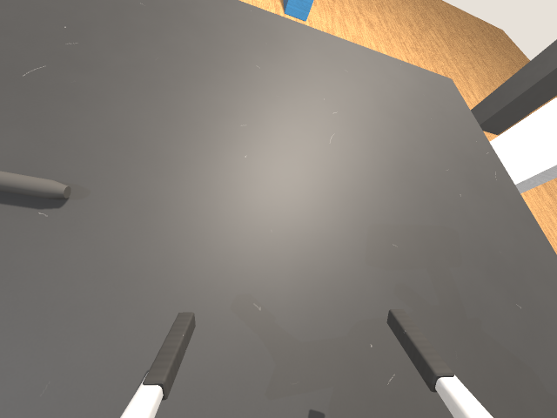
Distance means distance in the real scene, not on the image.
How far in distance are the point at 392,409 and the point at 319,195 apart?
5.19 inches

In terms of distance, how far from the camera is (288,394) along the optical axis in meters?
0.117

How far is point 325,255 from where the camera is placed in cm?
16.0

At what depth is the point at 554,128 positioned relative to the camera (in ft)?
3.251

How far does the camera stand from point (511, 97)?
1709 millimetres

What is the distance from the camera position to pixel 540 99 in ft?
5.580

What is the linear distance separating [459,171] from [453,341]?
0.179 m

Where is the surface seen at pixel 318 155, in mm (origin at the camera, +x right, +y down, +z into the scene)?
(33, -45, 202)

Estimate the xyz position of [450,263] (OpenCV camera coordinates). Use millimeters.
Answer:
(137, 43, 192)

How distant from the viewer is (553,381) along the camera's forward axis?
17.1 cm

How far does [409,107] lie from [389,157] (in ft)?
0.350

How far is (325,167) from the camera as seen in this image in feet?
0.649

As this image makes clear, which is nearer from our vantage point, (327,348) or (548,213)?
(327,348)

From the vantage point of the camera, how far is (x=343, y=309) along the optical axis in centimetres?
14.6

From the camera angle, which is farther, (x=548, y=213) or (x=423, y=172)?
(x=548, y=213)

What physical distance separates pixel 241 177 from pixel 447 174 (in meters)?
0.217

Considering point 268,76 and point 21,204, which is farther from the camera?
point 268,76
